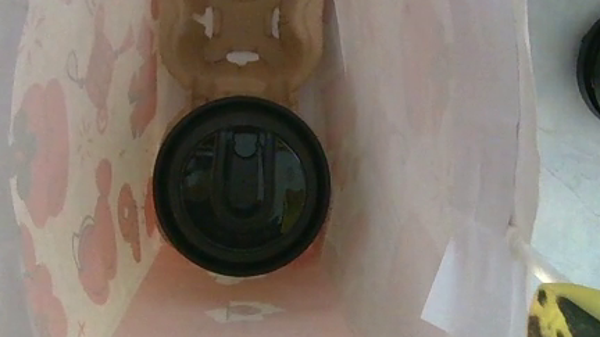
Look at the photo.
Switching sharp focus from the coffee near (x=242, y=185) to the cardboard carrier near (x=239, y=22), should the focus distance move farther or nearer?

farther

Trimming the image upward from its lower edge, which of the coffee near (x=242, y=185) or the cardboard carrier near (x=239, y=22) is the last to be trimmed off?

the cardboard carrier

